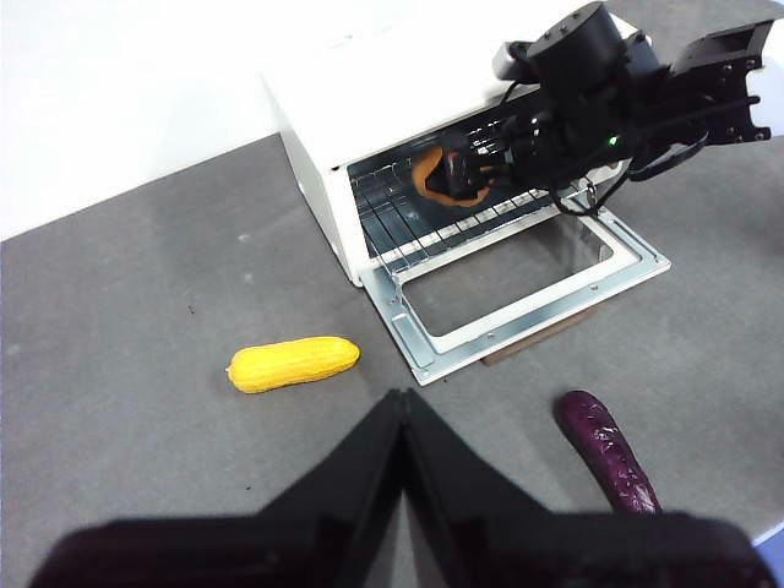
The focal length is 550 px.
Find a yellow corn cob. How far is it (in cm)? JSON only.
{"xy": [262, 368], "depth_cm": 56.6}
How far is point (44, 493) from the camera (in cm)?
55.4
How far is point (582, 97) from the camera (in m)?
0.432
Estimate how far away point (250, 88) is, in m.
0.807
